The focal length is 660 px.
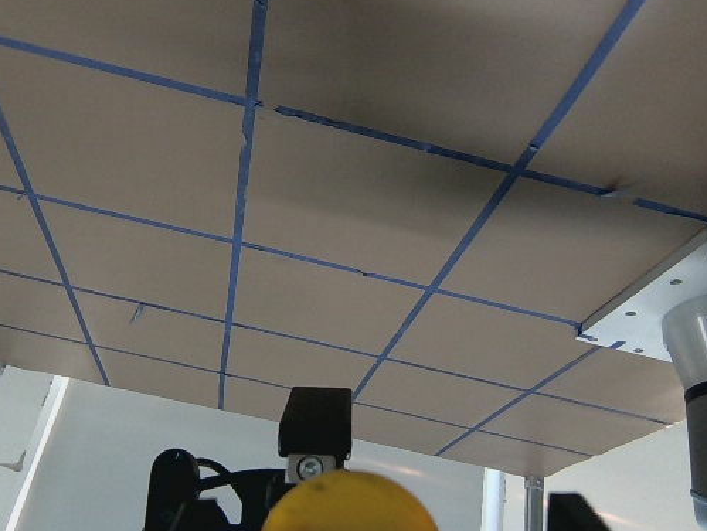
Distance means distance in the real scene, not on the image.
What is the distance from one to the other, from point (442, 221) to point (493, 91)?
184mm

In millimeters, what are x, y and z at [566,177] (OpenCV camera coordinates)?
(187, -77, 591)

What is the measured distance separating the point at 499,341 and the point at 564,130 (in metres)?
0.421

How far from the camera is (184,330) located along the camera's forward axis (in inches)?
40.62

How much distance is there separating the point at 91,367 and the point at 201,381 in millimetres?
223

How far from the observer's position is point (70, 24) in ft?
1.688

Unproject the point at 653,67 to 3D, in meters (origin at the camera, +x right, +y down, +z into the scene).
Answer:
(0.212, -0.140, 0.476)

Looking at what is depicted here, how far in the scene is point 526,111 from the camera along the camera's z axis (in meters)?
0.529

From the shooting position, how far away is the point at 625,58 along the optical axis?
473 mm

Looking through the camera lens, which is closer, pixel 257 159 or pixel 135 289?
pixel 257 159

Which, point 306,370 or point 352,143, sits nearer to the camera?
point 352,143

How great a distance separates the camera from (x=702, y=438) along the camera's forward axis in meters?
0.646

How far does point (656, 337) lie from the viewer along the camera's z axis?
31.44 inches

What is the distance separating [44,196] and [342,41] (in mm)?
430

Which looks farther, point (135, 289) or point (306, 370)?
point (306, 370)

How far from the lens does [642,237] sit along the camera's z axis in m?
0.650

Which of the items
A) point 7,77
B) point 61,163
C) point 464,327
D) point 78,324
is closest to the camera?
point 7,77

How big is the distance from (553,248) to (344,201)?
22.0 centimetres

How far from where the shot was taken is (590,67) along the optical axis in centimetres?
48.3

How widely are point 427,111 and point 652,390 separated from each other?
64.3cm

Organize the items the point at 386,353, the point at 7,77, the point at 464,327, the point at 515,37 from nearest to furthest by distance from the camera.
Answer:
the point at 515,37 → the point at 7,77 → the point at 464,327 → the point at 386,353

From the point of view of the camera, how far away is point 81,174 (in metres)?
0.692

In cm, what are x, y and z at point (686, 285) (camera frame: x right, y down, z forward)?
(34.4, 2.1, 69.1)
